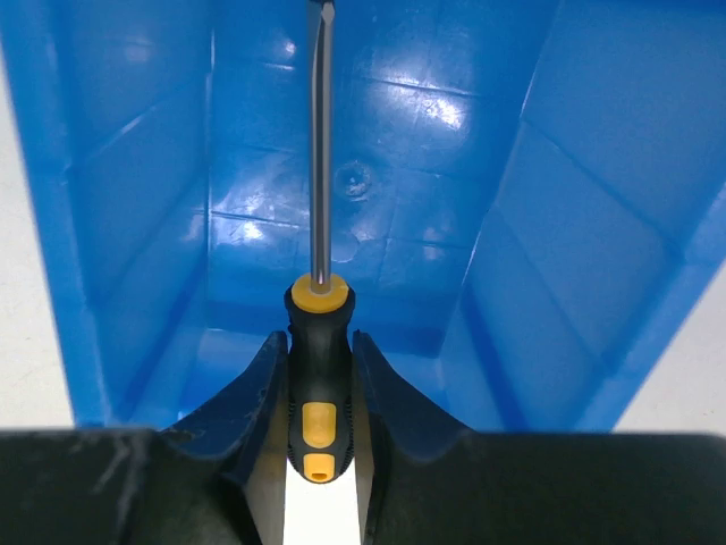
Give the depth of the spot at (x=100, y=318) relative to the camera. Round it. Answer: 5 in.
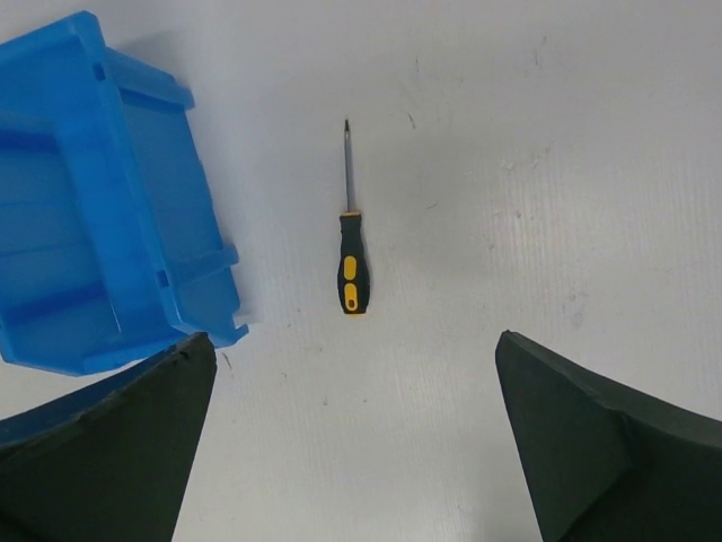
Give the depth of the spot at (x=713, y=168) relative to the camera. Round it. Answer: 14 in.
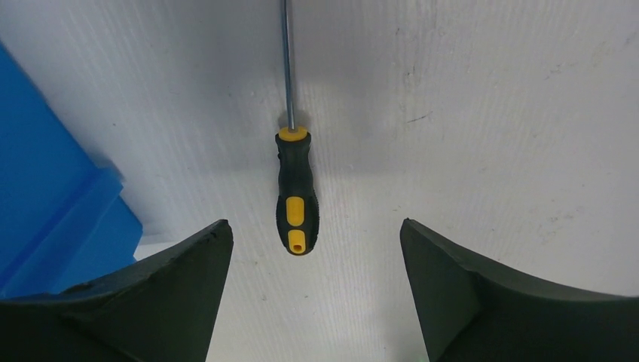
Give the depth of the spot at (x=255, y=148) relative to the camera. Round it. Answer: 7 in.
